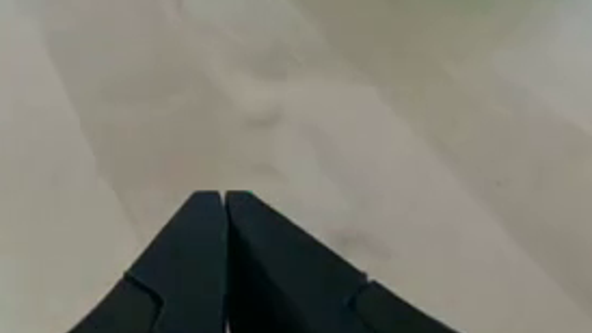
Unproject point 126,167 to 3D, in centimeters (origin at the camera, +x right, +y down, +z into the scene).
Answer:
(-5.1, 0.1, 20.5)

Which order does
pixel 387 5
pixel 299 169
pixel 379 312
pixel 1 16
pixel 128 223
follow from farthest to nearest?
pixel 387 5 → pixel 1 16 → pixel 299 169 → pixel 128 223 → pixel 379 312

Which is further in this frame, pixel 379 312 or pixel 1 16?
pixel 1 16

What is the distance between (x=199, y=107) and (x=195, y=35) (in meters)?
0.04

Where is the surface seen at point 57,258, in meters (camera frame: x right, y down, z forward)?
(-0.064, 0.025, 0.181)

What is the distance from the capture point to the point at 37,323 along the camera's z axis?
0.553 ft

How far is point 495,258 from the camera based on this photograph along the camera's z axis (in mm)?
203

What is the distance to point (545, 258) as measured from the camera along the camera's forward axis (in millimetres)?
205

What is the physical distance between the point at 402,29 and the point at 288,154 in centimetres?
7.9

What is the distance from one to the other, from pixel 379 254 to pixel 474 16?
0.394ft

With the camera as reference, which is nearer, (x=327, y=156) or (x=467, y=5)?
(x=327, y=156)

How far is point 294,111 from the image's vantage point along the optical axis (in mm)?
231

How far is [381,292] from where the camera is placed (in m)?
0.08

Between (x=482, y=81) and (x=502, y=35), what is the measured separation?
0.03 metres

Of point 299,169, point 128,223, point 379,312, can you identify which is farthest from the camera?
point 299,169

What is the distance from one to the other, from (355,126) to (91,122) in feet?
0.27

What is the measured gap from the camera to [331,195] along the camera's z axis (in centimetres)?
20.9

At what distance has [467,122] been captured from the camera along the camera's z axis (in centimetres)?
23.7

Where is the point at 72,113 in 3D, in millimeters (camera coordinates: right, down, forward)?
(-72, -17, 217)

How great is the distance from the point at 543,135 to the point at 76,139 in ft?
0.48

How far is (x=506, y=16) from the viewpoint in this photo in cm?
27.8

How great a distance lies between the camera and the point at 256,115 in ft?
0.74

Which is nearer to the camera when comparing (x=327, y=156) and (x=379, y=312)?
(x=379, y=312)
